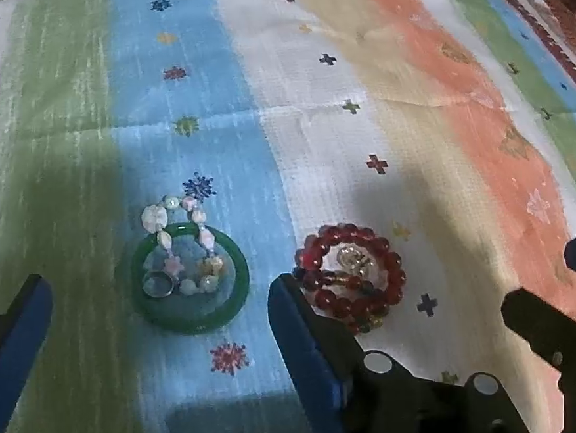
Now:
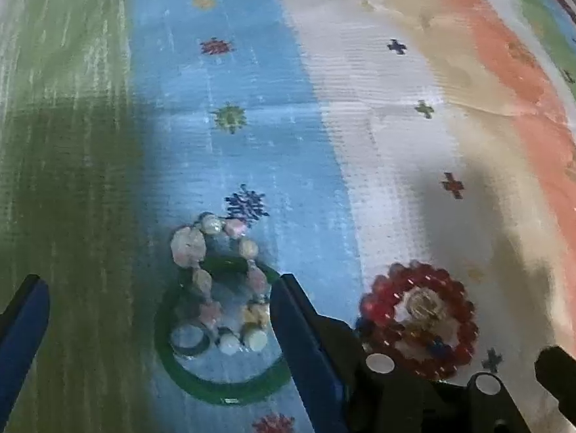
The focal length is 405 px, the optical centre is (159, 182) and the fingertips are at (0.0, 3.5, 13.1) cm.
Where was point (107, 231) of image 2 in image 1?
[94, 209]
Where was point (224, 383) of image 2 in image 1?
[187, 318]
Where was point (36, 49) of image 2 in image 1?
[36, 82]
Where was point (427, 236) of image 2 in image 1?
[352, 204]
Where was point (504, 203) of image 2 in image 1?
[430, 175]
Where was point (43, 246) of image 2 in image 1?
[47, 224]
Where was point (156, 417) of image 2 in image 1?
[134, 346]
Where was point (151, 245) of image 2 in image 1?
[127, 217]
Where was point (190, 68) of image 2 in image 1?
[154, 90]
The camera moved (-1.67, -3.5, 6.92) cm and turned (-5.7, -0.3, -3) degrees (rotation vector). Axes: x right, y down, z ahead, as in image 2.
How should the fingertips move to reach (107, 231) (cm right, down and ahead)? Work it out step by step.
Match in image 1: (94, 209)
Lens distortion: small
Corrected for the turn = (94, 209) rotated by (5.7, 0.3, 3) degrees = (96, 165)
Shift in y = 165 - 231 = -66 px
Pixels from centre = 165 - 182 = -17 px
Depth = (focal length × move down - pixels from centre × move ahead) / shift = (405 × (-3.5) - (-17) × 6.92) / (-66) = (-1417.5 - (-117.64)) / (-66) = -1299.86 / (-66) = 19.7 cm
Right of the camera = (x - centre x) × depth / focal length = (107 - 159) × 19.7 / 405 = -2.5 cm
Down from the camera = (y - centre y) × depth / focal length = (231 - 182) × 19.7 / 405 = 2.4 cm
Offset = (right, down, depth) - fingertips = (-2.5, 2.4, 19.7) - (0.0, 3.5, 13.1) = (-2.5, -1.1, 6.6) cm
Between the fingers? no
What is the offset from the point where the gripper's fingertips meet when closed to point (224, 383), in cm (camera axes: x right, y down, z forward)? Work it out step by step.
Match in image 1: (187, 318)
Lens distortion: too large to triangulate
Depth ≈ 16.9 cm
Right of the camera ≈ 3.0 cm
Down from the camera ≈ 9.3 cm
Offset = (right, down, depth) - fingertips = (3.0, 9.3, 16.9) - (0.0, 3.5, 13.1) = (3.0, 5.8, 3.8) cm
Between the fingers? no
